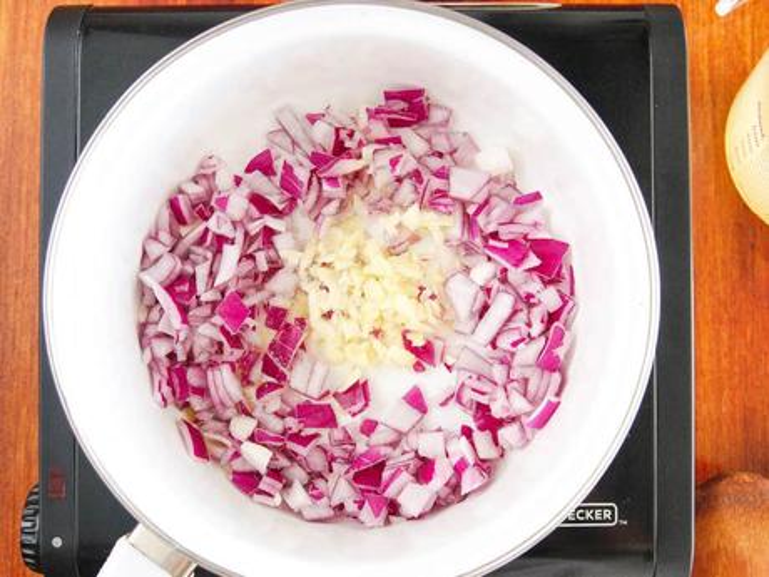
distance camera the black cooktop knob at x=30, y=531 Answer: ~73.5cm
